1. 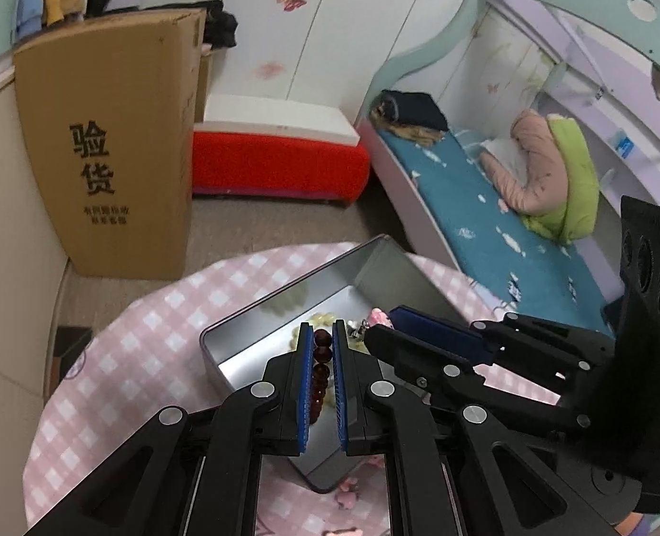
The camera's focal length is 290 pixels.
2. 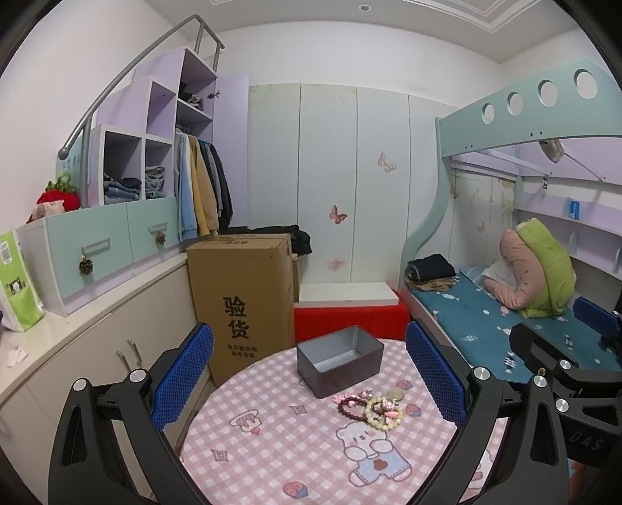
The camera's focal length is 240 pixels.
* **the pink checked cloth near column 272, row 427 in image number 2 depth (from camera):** 30.8 centimeters
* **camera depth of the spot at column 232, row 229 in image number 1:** 116.0 centimeters
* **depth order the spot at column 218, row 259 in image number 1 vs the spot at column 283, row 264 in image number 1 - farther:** the spot at column 218, row 259 in image number 1
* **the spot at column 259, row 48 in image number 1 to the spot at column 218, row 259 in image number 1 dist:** 92.1 centimeters
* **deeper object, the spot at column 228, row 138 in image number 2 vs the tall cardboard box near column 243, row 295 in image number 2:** the spot at column 228, row 138 in image number 2
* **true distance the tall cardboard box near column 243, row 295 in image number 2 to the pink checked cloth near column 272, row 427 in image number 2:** 75.9 centimeters
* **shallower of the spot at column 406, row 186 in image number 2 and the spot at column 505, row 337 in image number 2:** the spot at column 505, row 337 in image number 2
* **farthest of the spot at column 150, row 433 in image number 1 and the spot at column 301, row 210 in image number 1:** the spot at column 301, row 210 in image number 1
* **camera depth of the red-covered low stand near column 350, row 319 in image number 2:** 144.3 centimeters
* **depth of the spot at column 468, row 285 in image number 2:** 148.5 centimeters
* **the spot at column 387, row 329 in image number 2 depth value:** 146.3 centimeters
